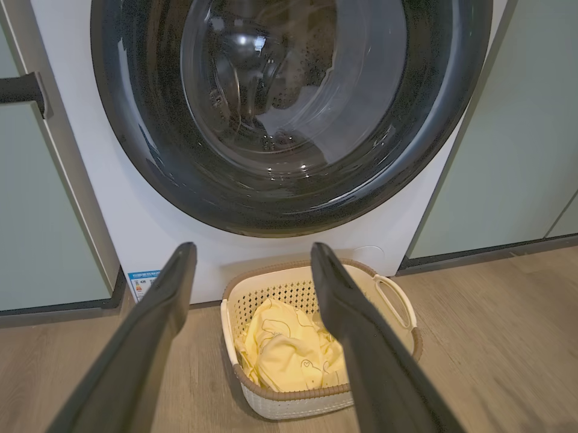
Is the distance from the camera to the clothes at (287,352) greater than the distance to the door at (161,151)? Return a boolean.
true

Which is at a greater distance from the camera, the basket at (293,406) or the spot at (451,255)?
spot at (451,255)

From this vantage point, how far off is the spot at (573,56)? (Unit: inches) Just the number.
19.1

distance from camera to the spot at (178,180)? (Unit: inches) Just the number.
15.8

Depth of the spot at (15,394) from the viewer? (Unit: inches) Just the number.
18.9

